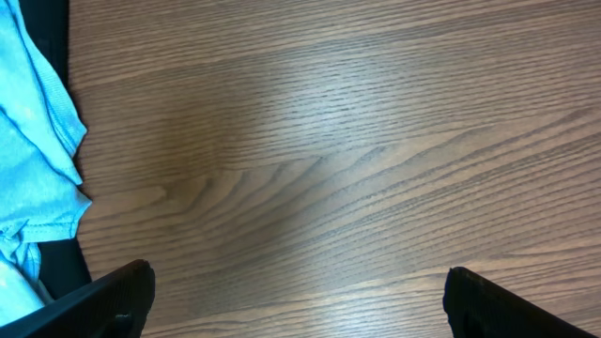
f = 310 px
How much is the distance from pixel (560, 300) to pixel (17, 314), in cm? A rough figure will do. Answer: 47 cm
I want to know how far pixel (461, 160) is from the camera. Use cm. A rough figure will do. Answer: 26 cm
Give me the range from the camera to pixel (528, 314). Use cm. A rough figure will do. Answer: 6 cm
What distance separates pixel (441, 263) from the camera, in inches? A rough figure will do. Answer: 11 in
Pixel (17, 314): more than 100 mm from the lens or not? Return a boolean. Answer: True
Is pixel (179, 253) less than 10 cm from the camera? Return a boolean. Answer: False
